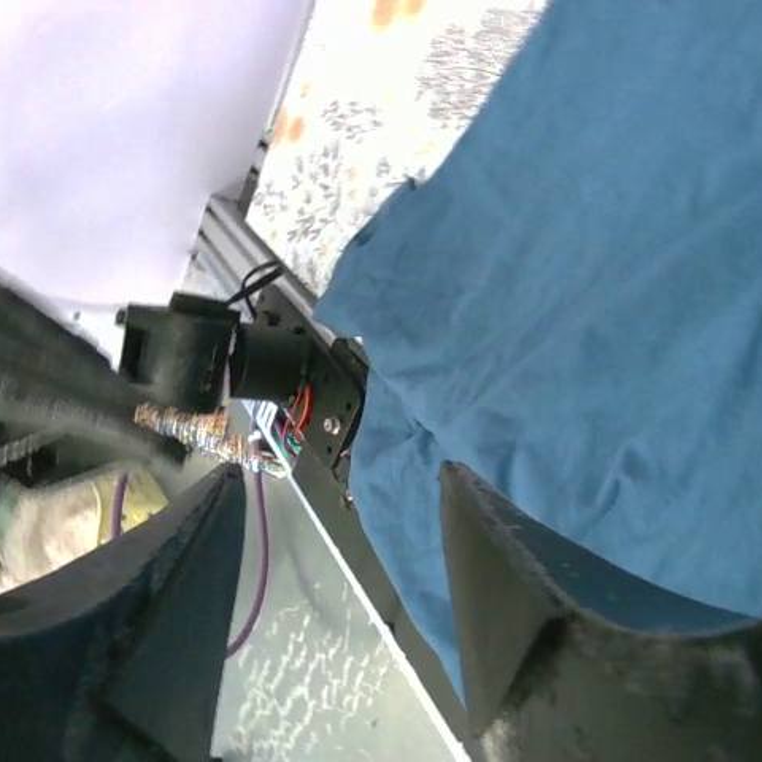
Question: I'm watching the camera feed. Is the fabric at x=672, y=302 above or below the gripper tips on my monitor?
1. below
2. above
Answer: 2

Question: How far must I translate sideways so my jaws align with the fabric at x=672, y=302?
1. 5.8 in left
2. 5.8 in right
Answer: 2

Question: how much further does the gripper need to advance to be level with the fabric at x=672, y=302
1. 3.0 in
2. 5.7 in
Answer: 2

